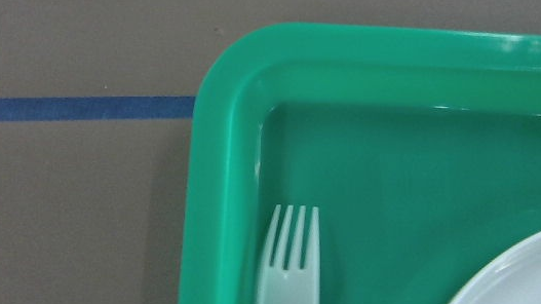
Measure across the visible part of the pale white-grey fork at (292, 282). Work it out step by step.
Real size ≈ 2.3 cm
Endpoints: (258, 281), (319, 283)
Size in pixels = √((319 - 258)² + (283 - 281)²) = 61 px
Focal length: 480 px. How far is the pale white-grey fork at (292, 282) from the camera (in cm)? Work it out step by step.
Depth = focal length × real size / size in pixels = 480 × 2.3 / 61 = 18.1 cm
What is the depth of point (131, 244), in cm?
19.3
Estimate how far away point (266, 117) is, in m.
0.20
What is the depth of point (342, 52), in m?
0.17
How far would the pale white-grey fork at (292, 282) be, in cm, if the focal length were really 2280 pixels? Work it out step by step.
Depth = focal length × real size / size in pixels = 2280 × 2.3 / 61 = 86.0 cm
